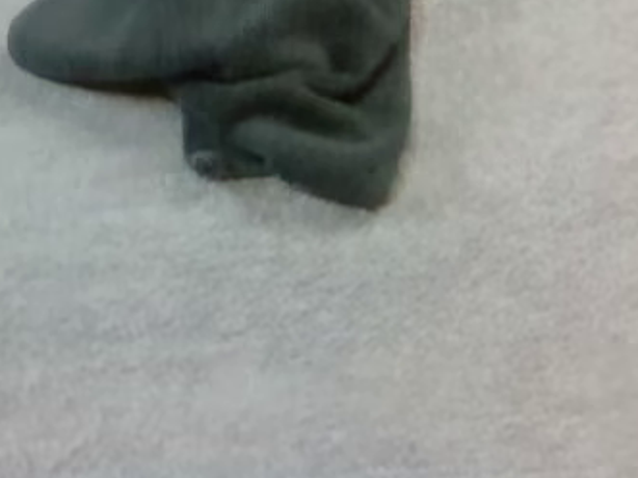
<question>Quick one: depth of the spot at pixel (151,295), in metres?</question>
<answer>about 0.480 metres</answer>
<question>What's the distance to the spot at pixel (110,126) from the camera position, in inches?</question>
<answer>about 22.1 inches</answer>
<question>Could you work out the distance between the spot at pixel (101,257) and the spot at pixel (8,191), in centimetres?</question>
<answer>about 7.2 centimetres</answer>
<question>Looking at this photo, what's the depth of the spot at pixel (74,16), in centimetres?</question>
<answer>about 58.3 centimetres</answer>
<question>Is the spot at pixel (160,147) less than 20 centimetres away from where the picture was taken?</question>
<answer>no</answer>
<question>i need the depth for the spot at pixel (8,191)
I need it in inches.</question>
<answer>about 21.3 inches</answer>
